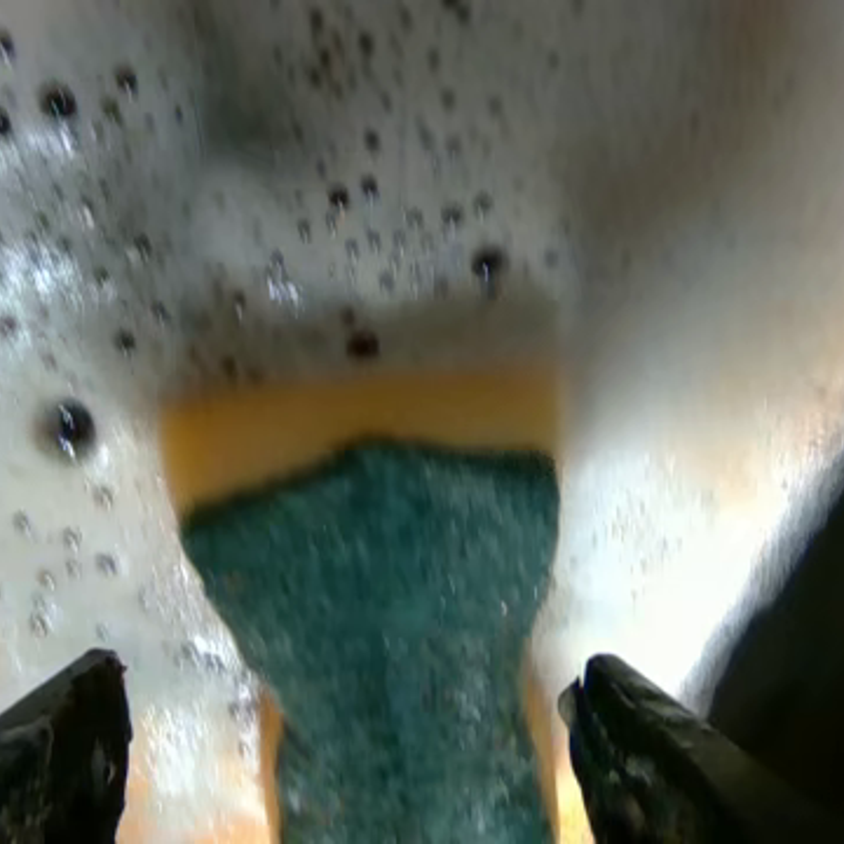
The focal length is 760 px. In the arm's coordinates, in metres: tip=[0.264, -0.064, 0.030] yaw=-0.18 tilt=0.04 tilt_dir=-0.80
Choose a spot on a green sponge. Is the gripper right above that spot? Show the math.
Green sponge: pixel (373, 563)
Going straight down, the gripper lands at: (338, 579)
Offset right in the picture ≈ 0.005 m
Offset up in the picture ≈ 0.002 m
Picture right, in the arm's axes = (cos(yaw), sin(yaw)) = (cos(-0.18), sin(-0.18)) = (0.984, -0.179)
Picture up, in the arm's axes = (-sin(yaw), cos(yaw)) = (0.179, 0.984)
Move = offset right × picture right + offset up × picture up = 0.005 × (0.984, -0.179) + 0.002 × (0.179, 0.984) = (0.005, 0.001) m
New position = tip + move = (0.264, -0.064) + (0.005, 0.001) = (0.269, -0.063) m
Length of the move = √(0.005² + 0.001²) = 0.005 m
Lined up (within 0.02 m)? 0.005 < 0.02, so yes
